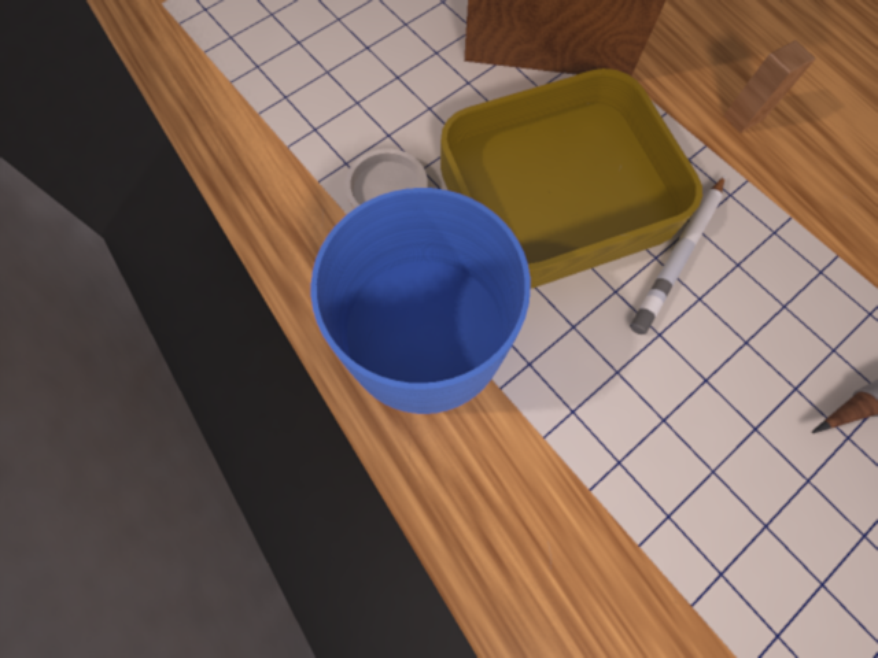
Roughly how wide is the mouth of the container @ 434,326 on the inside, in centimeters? about 9.2cm
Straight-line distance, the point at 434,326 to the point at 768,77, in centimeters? about 25.3cm
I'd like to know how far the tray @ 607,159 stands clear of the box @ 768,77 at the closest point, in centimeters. about 6.5cm
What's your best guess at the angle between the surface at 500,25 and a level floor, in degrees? about 90 deg
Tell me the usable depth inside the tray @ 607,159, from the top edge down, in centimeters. about 2.5cm
